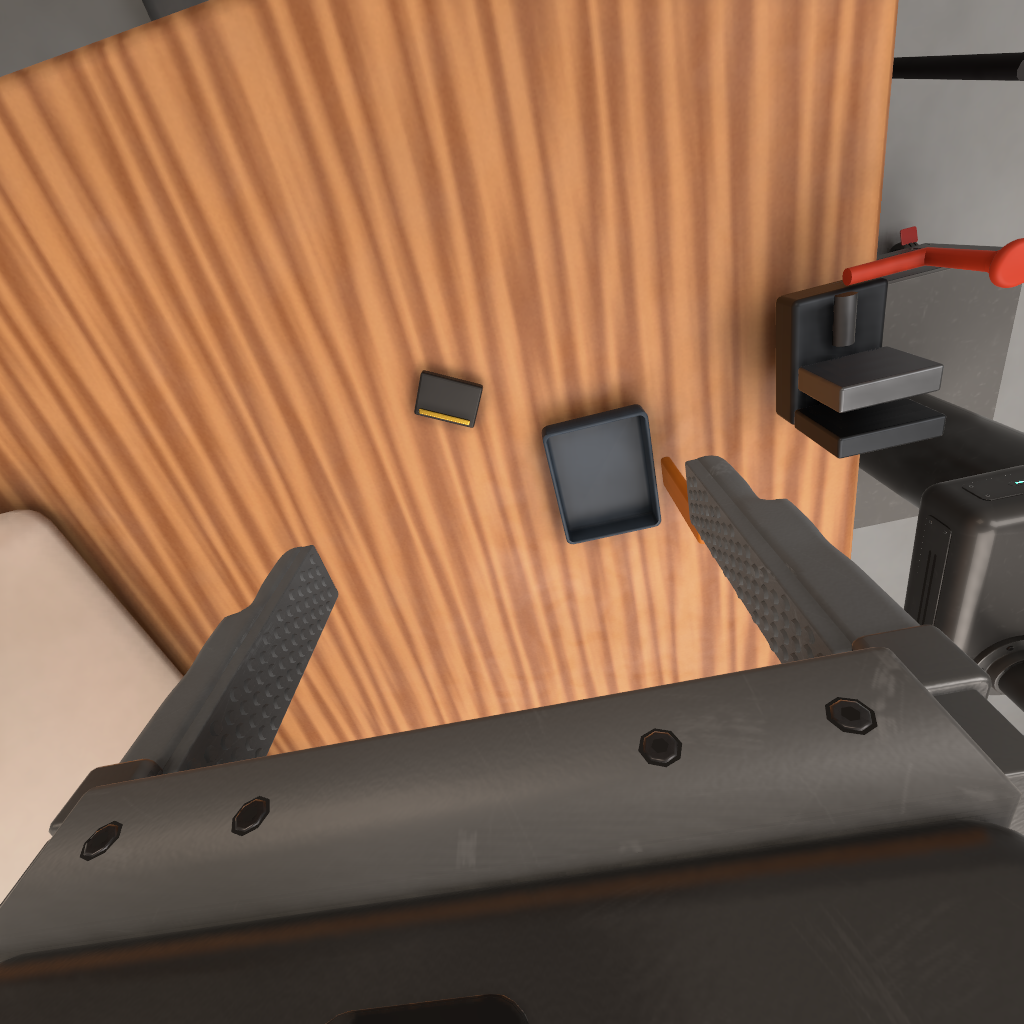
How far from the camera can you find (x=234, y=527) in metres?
0.460

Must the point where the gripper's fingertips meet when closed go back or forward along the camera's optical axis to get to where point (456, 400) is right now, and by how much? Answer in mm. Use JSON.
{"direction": "forward", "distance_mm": 240}

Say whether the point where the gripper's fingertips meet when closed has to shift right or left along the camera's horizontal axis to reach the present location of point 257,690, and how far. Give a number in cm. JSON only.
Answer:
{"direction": "left", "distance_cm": 5.4}

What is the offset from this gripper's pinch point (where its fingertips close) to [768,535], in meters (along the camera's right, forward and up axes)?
(0.056, -0.049, 0.001)

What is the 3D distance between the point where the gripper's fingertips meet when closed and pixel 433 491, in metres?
0.298

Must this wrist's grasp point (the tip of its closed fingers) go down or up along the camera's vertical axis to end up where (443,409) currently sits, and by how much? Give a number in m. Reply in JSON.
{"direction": "up", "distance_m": 0.085}

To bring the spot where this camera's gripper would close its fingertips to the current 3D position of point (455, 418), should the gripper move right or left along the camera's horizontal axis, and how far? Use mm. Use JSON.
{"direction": "left", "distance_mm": 40}

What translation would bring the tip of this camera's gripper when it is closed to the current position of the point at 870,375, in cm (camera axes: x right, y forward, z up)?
(21.0, 14.2, 8.4)

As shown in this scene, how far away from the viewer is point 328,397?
0.403 m

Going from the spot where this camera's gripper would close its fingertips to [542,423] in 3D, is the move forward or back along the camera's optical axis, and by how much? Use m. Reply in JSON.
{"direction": "forward", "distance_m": 0.260}

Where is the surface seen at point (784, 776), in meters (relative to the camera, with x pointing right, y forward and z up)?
(0.028, 0.052, -0.027)

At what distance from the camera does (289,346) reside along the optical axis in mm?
383

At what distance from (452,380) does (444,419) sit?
0.031 m

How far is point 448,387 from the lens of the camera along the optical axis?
0.390 metres

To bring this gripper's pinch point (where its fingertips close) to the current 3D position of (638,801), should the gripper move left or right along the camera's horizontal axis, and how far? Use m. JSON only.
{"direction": "right", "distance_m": 0.017}

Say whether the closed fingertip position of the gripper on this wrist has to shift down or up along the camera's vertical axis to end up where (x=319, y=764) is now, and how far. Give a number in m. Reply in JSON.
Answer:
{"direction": "down", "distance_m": 0.027}

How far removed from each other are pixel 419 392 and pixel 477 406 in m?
0.045

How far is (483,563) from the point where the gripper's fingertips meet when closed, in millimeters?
331

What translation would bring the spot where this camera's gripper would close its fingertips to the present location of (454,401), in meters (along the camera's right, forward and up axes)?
(-0.041, 0.241, 0.091)

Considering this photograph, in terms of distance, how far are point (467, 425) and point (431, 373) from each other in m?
0.048
